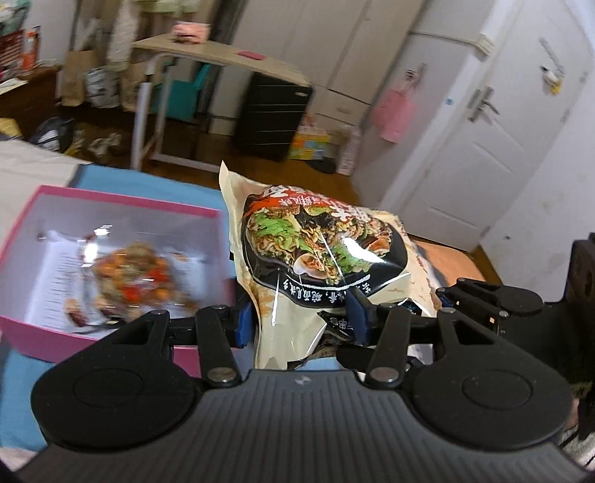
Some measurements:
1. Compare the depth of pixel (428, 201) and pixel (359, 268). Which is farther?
pixel (428, 201)
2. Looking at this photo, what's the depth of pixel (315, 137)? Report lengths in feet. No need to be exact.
6
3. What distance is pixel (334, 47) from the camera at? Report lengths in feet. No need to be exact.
5
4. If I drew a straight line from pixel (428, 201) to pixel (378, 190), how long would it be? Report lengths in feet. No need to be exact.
1
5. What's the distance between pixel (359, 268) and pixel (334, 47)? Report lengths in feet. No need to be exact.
6
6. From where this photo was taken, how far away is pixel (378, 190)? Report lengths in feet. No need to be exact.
5
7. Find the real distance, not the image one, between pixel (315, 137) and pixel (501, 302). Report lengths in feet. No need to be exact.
6
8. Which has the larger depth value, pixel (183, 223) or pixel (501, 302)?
pixel (183, 223)
